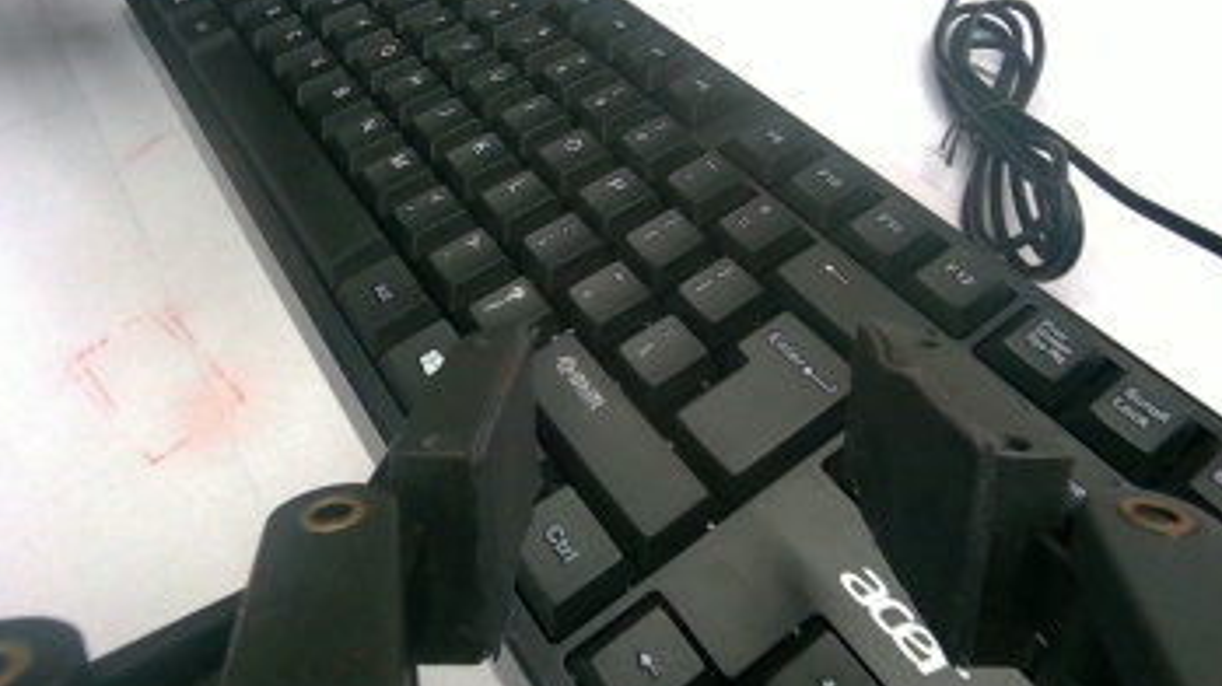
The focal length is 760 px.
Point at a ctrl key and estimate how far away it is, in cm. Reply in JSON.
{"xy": [572, 575], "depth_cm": 12.7}
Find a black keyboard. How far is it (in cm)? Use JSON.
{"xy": [498, 159], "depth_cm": 19.0}
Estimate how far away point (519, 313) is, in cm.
16.0
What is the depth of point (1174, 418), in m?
0.14
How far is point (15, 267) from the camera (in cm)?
20.4
